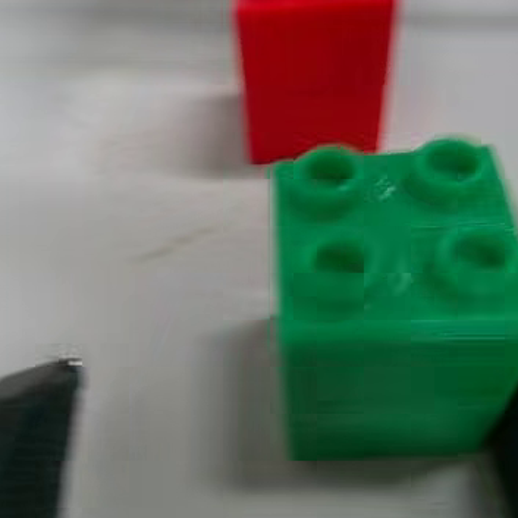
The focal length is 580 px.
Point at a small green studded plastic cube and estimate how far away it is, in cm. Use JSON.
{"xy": [414, 314], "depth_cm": 7.0}
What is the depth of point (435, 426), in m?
0.085
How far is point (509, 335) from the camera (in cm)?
6.9
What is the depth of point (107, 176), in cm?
13.9
